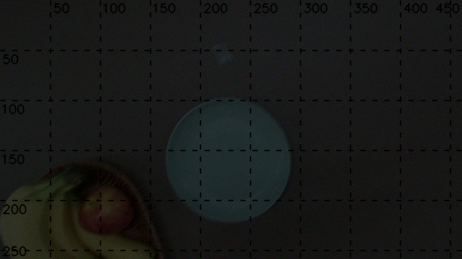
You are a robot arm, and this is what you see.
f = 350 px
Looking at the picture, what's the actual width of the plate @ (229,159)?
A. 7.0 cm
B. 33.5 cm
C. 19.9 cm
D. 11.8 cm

C. 19.9 cm

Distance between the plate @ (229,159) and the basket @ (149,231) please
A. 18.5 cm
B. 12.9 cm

A. 18.5 cm

